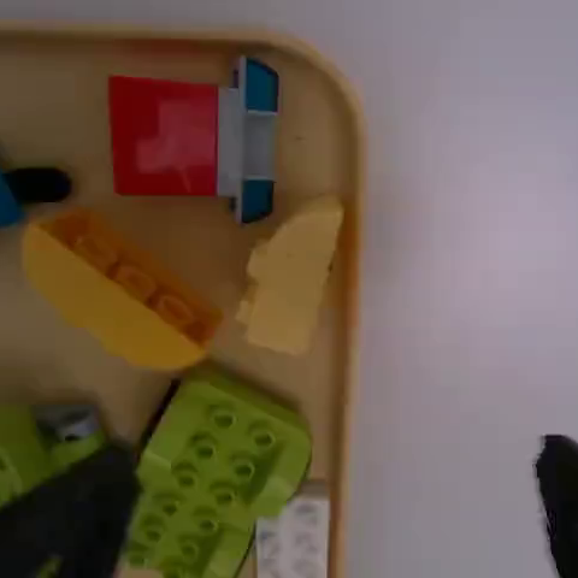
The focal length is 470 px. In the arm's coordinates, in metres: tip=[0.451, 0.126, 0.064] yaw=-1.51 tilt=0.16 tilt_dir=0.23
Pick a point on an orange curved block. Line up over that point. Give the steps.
Orange curved block: pixel (121, 289)
Spot straight below the gripper: (343, 321)
Gap right in the image ≈ -0.065 m
Gap up in the image ≈ 0.021 m
Image right, in the arm's axes = (cos(yaw), sin(yaw)) = (cos(-1.51), sin(-1.51)) = (0.061, -0.998)
Image up, in the arm's axes = (-sin(yaw), cos(yaw)) = (0.998, 0.061)
Move = gap right × image right + gap up × image up = -0.065 × (0.061, -0.998) + 0.021 × (0.998, 0.061) = (0.017, 0.066) m
Target = tip + move = (0.451, 0.126) + (0.017, 0.066) = (0.468, 0.192) m
Length of the move = √(0.017² + 0.066²) = 0.068 m
Lined up before the move (within 0.02 m)? 0.068 ≥ 0.02, so no
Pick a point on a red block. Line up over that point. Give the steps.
Red block: pixel (165, 136)
Spot straight below the gripper: (343, 321)
Gap right in the image ≈ -0.048 m
Gap up in the image ≈ 0.064 m
Image right, in the arm's axes = (cos(yaw), sin(yaw)) = (cos(-1.51), sin(-1.51)) = (0.061, -0.998)
Image up, in the arm's axes = (-sin(yaw), cos(yaw)) = (0.998, 0.061)
Move = gap right × image right + gap up × image up = -0.048 × (0.061, -0.998) + 0.064 × (0.998, 0.061) = (0.061, 0.052) m
Target = tip + move = (0.451, 0.126) + (0.061, 0.052) = (0.512, 0.178) m
Length of the move = √(0.061² + 0.052²) = 0.080 m
Lined up before the move (within 0.02 m)? 0.080 ≥ 0.02, so no
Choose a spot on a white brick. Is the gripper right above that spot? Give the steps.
White brick: pixel (293, 536)
Spot straight below the gripper: (343, 321)
Gap right in the image ≈ -0.021 m
Gap up in the image ≈ -0.097 m
Image right, in the arm's axes = (cos(yaw), sin(yaw)) = (cos(-1.51), sin(-1.51)) = (0.061, -0.998)
Image up, in the arm's axes = (-sin(yaw), cos(yaw)) = (0.998, 0.061)
Move = gap right × image right + gap up × image up = -0.021 × (0.061, -0.998) + (-0.097) × (0.998, 0.061) = (-0.098, 0.015) m
Target = tip + move = (0.451, 0.126) + (-0.098, 0.015) = (0.353, 0.141) m
Length of the move = √((-0.098)² + 0.015²) = 0.099 m
Lined up (within 0.02 m)? 0.099 ≥ 0.02, so no
